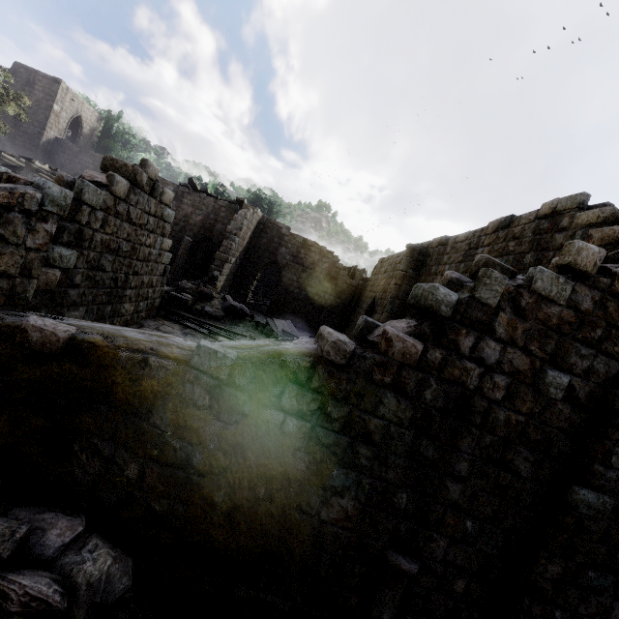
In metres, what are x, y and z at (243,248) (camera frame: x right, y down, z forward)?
(-4.59, -4.25, 21.44)

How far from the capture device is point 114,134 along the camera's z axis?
33.1 meters

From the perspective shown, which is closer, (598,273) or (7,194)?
(7,194)

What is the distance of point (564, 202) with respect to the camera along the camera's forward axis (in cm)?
684

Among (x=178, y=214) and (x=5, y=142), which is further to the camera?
(x=5, y=142)

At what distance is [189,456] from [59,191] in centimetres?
417

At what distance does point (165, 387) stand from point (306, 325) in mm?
19990

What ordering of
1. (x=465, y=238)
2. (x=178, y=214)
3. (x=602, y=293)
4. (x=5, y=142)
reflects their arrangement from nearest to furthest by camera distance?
(x=602, y=293) → (x=465, y=238) → (x=178, y=214) → (x=5, y=142)

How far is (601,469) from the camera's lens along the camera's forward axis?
4.20 metres

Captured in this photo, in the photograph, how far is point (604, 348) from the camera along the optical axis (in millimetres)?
4363

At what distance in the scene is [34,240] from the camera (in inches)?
173

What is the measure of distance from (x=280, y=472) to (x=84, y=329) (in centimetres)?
332

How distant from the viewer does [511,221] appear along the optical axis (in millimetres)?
8477

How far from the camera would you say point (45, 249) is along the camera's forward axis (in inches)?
184

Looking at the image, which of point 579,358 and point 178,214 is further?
point 178,214

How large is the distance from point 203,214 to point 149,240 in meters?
15.7

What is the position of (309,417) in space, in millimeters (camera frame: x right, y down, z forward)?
(7, 1488, 4270)

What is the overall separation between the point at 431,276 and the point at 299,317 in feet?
43.1

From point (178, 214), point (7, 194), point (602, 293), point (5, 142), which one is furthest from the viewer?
point (5, 142)

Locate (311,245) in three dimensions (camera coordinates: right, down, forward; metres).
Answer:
(0.18, -4.88, 23.47)

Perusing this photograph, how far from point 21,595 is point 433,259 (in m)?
13.3

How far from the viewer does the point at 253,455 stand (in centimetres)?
423

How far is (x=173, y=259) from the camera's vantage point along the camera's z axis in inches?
906
